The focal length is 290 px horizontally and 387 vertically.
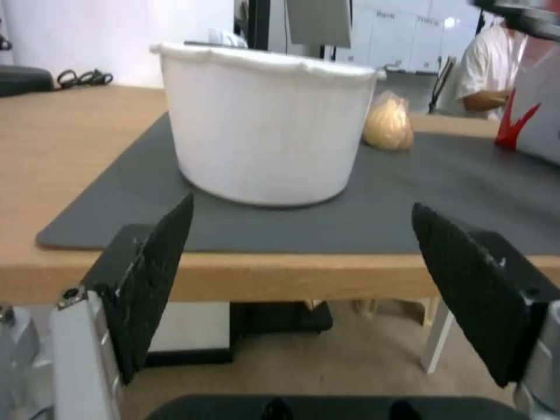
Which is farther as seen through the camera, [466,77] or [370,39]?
[370,39]

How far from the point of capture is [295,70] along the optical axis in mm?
211

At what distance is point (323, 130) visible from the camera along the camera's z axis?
0.25 metres

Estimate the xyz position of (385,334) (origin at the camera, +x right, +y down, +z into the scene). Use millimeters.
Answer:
(477, 420, 1273)

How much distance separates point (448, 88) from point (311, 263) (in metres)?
2.28

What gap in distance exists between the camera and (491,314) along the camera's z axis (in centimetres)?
8.6

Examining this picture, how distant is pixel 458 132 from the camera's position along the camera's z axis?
26.76 inches

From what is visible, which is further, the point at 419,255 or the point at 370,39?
the point at 370,39

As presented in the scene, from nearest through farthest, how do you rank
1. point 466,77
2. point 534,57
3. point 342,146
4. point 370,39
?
1. point 342,146
2. point 534,57
3. point 466,77
4. point 370,39

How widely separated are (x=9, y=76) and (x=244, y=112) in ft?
1.94

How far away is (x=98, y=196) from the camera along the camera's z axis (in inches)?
10.02

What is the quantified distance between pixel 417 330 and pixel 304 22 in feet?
5.12

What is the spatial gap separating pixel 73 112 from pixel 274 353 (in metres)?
0.93

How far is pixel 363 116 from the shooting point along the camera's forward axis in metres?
0.27

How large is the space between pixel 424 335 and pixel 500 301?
55.38 inches

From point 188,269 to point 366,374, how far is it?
1.08 metres

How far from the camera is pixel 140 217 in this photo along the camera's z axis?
0.23 meters

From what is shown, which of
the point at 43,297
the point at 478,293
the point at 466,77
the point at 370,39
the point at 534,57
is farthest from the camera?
the point at 370,39

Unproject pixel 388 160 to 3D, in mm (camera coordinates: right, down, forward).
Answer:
(167, -59, 437)

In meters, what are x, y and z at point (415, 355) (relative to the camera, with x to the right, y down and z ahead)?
(0.577, 0.464, 1.198)

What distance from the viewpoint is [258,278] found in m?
0.22

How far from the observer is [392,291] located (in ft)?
0.79

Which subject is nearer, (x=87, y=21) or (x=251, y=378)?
(x=87, y=21)
